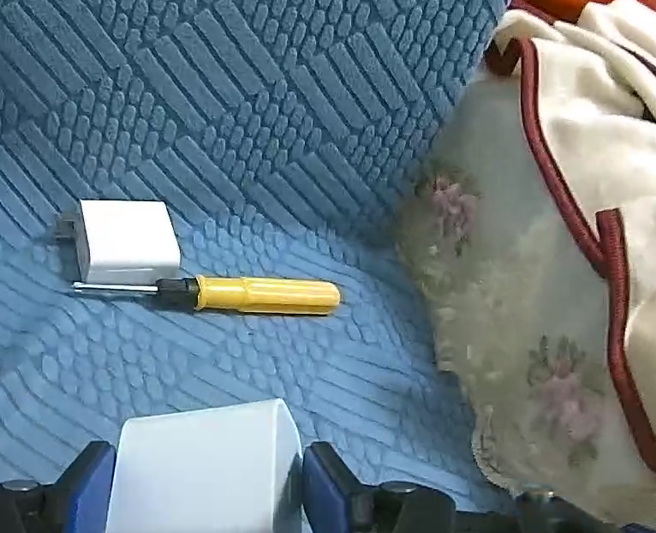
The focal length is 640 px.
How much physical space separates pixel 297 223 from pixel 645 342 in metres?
0.252

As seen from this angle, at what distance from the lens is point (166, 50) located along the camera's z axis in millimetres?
343

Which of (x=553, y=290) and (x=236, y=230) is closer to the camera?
(x=553, y=290)

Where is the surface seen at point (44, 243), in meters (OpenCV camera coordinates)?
(-0.169, -0.015, 0.364)

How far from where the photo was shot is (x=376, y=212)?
0.486m

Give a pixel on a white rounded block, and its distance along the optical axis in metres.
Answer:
(205, 499), 0.125 metres

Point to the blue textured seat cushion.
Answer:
[299,353]

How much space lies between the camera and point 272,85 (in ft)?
1.258

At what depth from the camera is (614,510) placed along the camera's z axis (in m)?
0.320

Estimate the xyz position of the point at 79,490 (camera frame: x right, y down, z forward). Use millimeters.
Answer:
(-43, 40, 104)

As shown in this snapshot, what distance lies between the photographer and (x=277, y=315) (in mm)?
408

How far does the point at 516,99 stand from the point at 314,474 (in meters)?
0.373

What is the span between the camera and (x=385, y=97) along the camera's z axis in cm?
41.6

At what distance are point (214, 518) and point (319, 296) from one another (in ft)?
0.966

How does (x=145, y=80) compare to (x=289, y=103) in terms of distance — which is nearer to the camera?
(x=145, y=80)

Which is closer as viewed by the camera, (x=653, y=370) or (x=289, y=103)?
(x=653, y=370)

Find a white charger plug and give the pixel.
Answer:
(128, 254)

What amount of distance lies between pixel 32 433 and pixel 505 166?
0.337 metres

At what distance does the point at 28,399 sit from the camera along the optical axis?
0.292m

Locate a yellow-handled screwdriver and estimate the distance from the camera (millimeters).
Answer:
(247,293), 391 millimeters

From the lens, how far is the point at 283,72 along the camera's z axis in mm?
381
